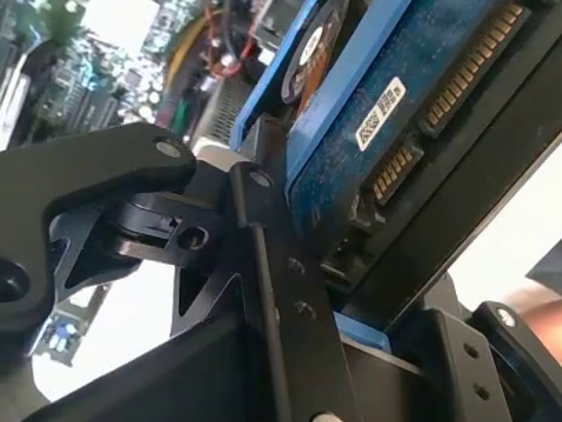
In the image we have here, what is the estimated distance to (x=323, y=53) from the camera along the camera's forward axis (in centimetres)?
14.9

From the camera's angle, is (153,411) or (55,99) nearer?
(153,411)

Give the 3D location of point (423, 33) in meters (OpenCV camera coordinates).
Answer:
(0.027, -0.033, 0.100)

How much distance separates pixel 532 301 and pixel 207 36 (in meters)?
0.672

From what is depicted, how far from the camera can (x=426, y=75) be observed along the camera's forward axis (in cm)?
9.5

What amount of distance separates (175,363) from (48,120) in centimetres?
43.5

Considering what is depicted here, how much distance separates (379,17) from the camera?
0.374 ft

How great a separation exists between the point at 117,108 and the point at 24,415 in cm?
41.4

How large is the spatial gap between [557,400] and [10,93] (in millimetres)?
378

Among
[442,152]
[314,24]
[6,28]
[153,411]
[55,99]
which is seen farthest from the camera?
[55,99]

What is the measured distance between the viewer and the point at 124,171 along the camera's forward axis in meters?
0.092

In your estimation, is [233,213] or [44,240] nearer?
[44,240]

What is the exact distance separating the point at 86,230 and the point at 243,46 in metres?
0.271

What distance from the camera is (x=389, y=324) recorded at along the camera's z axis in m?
0.107

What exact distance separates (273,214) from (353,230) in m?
0.015

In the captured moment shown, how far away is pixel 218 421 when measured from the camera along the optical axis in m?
0.067

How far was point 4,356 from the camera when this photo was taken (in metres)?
0.064

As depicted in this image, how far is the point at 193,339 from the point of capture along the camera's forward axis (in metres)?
0.077

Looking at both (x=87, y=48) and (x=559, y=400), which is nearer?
(x=559, y=400)

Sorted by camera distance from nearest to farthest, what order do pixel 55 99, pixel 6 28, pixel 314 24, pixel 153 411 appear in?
pixel 153 411
pixel 314 24
pixel 6 28
pixel 55 99

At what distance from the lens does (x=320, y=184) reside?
11.6 centimetres

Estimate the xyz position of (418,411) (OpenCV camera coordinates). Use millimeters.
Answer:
(22, 32, 85)

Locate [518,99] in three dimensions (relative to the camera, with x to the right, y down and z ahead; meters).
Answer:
(0.038, -0.018, 0.085)
